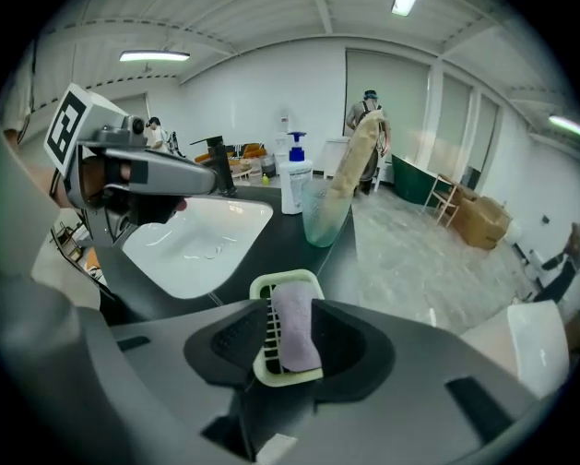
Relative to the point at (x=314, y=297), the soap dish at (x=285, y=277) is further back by 0.1 feet.
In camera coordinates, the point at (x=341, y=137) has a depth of 7.0 feet.
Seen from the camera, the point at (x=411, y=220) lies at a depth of 4.9 feet.
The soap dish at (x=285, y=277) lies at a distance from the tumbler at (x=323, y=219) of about 0.3 feet.
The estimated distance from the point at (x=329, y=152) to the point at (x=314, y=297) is 7.9 feet.
